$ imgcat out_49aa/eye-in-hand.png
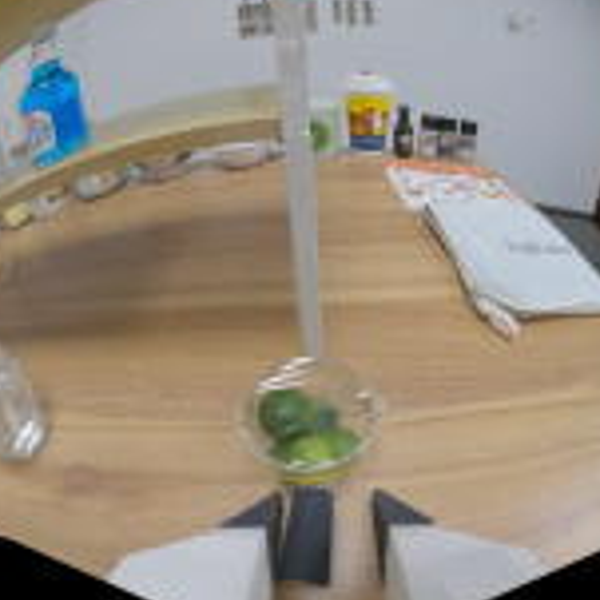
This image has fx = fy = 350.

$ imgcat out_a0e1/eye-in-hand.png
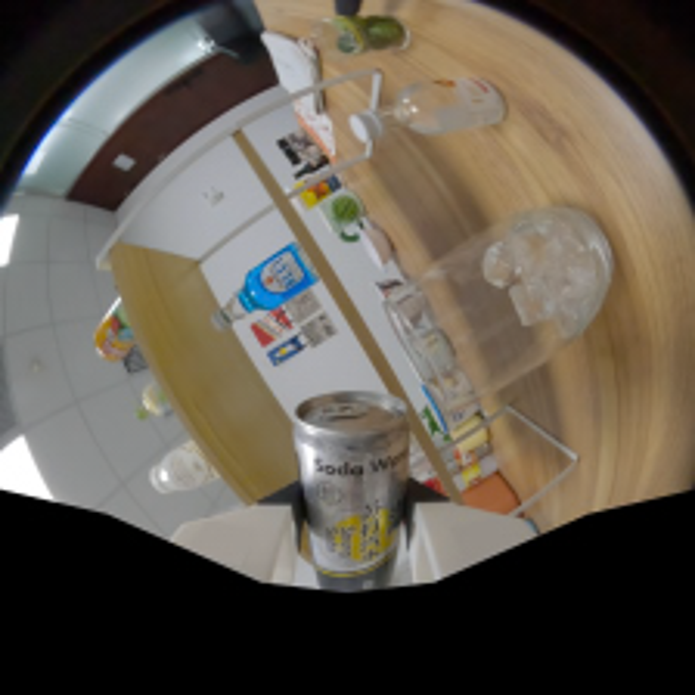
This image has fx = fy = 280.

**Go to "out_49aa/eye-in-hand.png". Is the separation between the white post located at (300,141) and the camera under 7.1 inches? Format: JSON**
{"value": true}

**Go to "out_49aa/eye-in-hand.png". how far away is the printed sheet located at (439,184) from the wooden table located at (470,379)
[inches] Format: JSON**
{"value_in": 13.9}

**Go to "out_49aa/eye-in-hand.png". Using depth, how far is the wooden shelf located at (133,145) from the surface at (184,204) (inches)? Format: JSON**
{"value_in": 13.5}

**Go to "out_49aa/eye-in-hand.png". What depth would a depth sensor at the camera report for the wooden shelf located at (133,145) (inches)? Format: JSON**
{"value_in": 5.3}

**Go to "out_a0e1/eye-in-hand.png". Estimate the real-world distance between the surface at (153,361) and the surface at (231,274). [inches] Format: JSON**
{"value_in": 80.3}

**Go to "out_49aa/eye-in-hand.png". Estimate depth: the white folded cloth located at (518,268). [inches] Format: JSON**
{"value_in": 10.7}

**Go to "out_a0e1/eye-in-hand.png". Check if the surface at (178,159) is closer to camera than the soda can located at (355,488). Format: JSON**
{"value": false}

